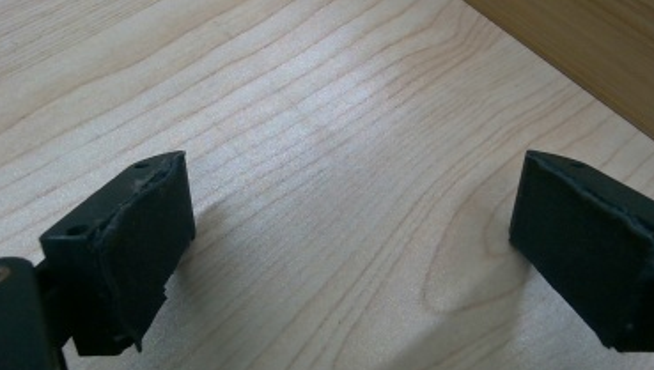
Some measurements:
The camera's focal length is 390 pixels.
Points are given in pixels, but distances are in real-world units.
The spot at (357, 123) and the spot at (178, 20): distance?
About 2.8 inches

From the camera's point of view, which is nearer: the spot at (389, 156) or the spot at (622, 344)?
The spot at (622, 344)

What's the distance between the spot at (93, 351) and the spot at (389, 156)?
About 3.2 inches

Find the depth of the spot at (93, 351).
About 2.6 inches

Let me know the depth of the spot at (178, 20).
About 5.0 inches

